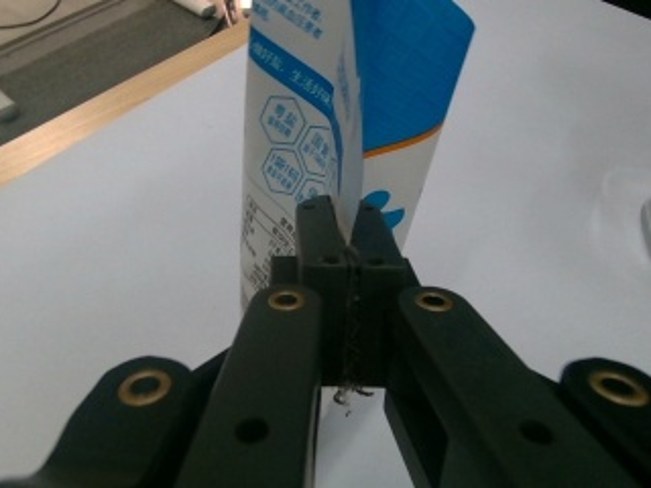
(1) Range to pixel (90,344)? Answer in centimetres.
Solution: Estimated at 21.3cm.
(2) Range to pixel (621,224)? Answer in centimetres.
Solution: Estimated at 30.1cm.
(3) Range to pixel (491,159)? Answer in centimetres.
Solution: Estimated at 32.2cm.
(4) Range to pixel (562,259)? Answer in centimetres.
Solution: Estimated at 27.9cm.
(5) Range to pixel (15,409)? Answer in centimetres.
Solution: Estimated at 19.2cm.
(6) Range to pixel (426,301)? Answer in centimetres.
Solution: Estimated at 8.2cm.
